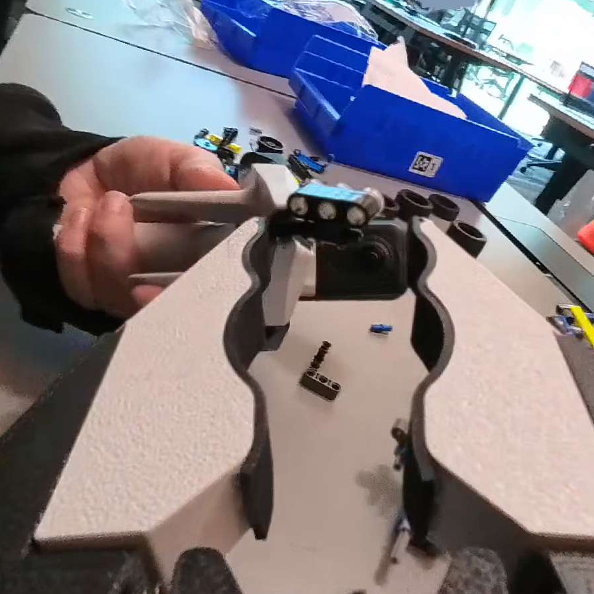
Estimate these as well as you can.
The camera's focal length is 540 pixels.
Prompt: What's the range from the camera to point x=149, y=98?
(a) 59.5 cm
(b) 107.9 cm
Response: a

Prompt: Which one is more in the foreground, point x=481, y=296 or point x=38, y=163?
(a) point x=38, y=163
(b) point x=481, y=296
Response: b

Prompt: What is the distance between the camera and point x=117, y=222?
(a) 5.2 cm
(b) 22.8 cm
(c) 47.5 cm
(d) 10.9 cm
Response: b

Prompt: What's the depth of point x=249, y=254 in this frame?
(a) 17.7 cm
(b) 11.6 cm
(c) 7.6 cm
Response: b

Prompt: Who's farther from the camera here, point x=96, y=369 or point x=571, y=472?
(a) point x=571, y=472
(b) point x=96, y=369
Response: b

